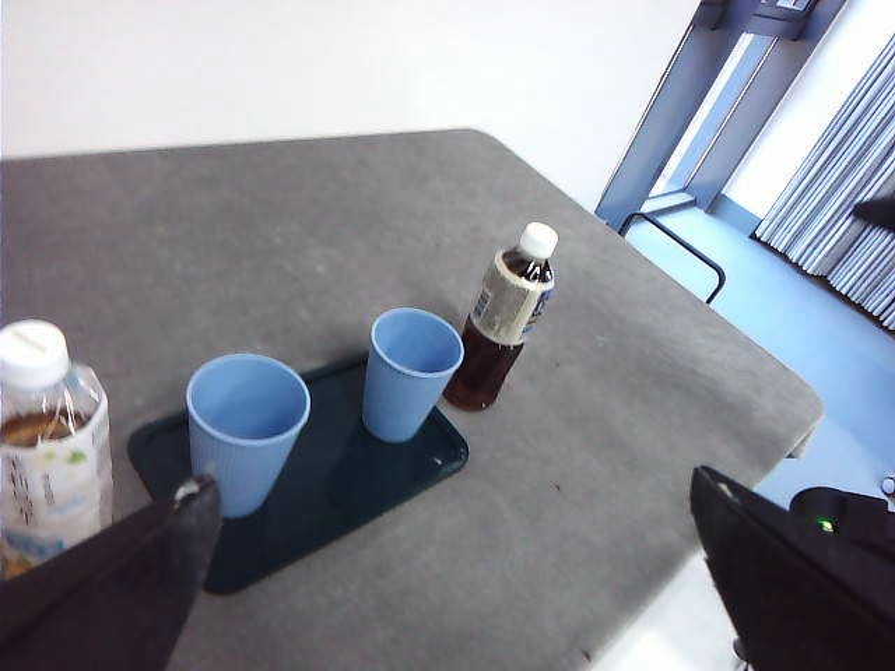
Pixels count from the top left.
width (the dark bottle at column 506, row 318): 5.7 cm.
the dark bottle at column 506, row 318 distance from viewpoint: 57.5 cm.
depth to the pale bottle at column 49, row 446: 31.6 cm.
